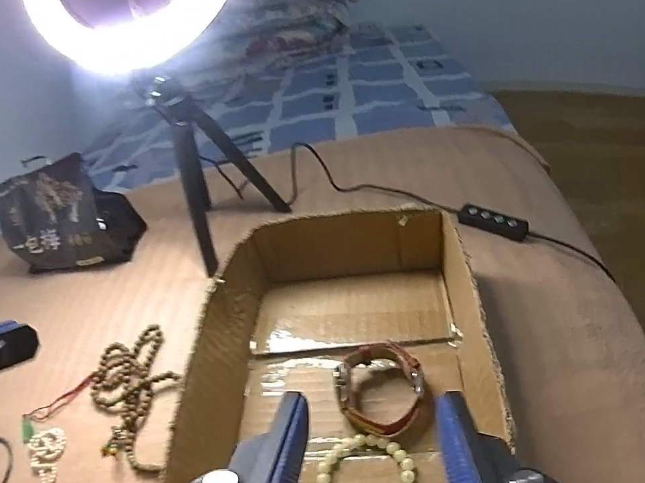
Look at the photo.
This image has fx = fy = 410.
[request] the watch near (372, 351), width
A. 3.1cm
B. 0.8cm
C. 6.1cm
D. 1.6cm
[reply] C. 6.1cm
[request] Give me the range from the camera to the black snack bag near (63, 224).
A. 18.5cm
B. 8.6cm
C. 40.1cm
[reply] C. 40.1cm
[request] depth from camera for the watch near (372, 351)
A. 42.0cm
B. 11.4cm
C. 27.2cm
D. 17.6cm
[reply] C. 27.2cm
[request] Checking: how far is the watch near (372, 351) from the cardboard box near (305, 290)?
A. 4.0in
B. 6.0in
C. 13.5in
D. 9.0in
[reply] A. 4.0in
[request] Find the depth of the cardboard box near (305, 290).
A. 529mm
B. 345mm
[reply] B. 345mm
